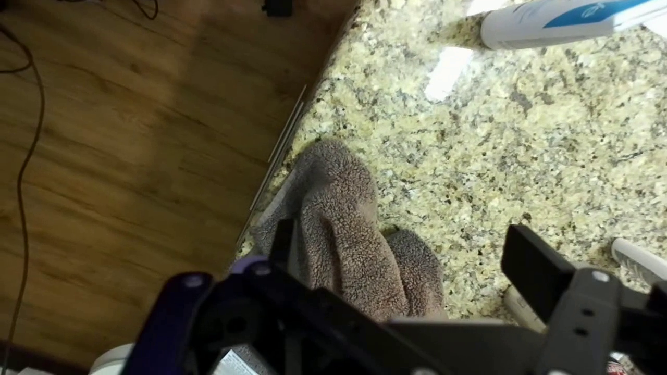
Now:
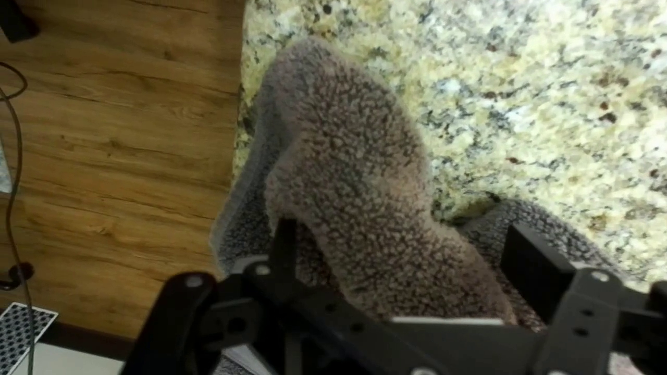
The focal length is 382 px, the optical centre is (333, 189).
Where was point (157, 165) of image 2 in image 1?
[88, 161]
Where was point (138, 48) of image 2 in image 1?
[107, 54]
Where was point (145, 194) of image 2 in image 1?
[64, 185]
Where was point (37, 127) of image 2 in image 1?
out of view
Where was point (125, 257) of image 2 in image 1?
[15, 245]
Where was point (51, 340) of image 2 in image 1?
out of view
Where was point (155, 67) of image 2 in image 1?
[117, 74]
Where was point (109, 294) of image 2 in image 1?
out of view
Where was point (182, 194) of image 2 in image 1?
[105, 193]
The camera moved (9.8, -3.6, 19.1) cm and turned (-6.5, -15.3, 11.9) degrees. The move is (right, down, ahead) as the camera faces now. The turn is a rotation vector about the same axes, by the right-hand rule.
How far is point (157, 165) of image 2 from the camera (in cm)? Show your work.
Same point in image 1: (88, 161)
Lens distortion: small
Without the rotation = (88, 161) rotated by (6.5, 15.3, -11.9) degrees = (207, 159)
Parallax in x = 207 - 157 = 50 px
Pixels from centre = 207 - 333 = -126 px
Depth = (focal length * move right - pixels from centre * move ahead) / parallax = (382 * 9.8 - (-126) * 19.1) / 50 = (3743.6 - (-2406.6)) / 50 = 6150.2 / 50 = 123.0 cm
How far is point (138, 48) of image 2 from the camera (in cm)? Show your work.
Same point in image 1: (107, 54)
Lens distortion: small
Without the rotation = (107, 54) rotated by (6.5, 15.3, -11.9) degrees = (198, 59)
Parallax in x = 198 - 138 = 60 px
Pixels from centre = 198 - 333 = -135 px
Depth = (focal length * move right - pixels from centre * move ahead) / parallax = (382 * 9.8 - (-135) * 19.1) / 60 = (3743.6 - (-2578.5)) / 60 = 6322.1 / 60 = 105.4 cm
